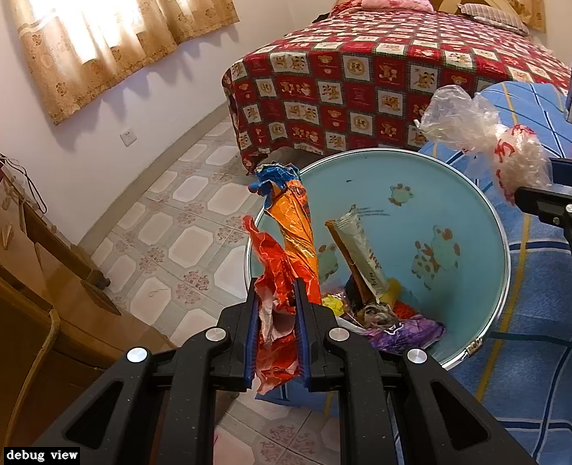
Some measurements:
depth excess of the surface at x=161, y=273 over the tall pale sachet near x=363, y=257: 69 centimeters
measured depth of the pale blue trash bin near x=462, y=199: 20 centimeters
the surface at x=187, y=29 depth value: 110 centimeters
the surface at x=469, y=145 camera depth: 14 centimeters
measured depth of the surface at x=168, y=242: 110 centimeters
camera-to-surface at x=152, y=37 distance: 102 centimeters
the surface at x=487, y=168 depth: 13 centimeters
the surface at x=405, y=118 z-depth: 65 centimeters
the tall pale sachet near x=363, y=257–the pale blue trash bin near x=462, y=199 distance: 14 centimeters
